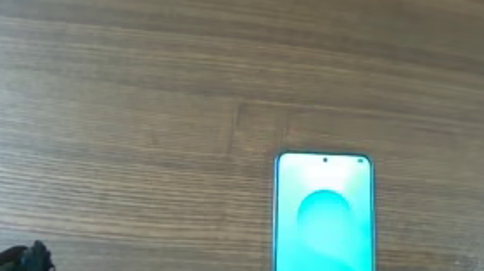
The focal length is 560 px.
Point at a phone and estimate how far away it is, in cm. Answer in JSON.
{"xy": [324, 211], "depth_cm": 38.2}
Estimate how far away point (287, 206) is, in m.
0.377
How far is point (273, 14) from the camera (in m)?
0.420
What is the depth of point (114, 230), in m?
0.348
